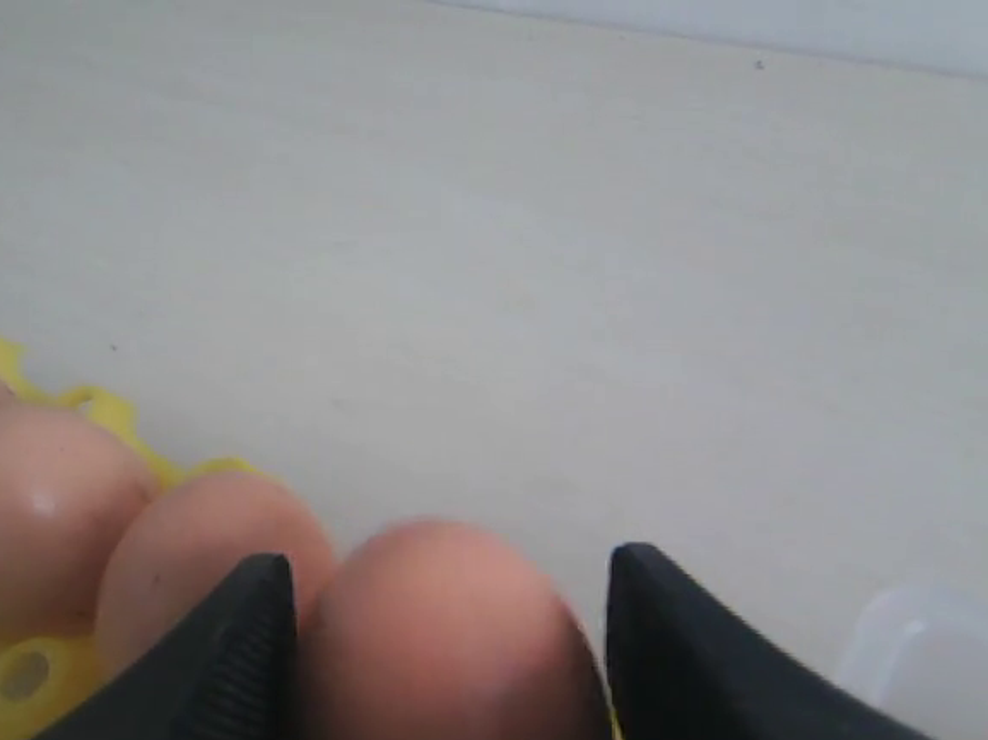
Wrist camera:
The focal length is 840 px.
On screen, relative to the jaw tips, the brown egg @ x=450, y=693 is lower.
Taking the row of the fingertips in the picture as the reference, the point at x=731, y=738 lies below it.
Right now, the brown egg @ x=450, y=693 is 2.4 cm from the gripper tips.
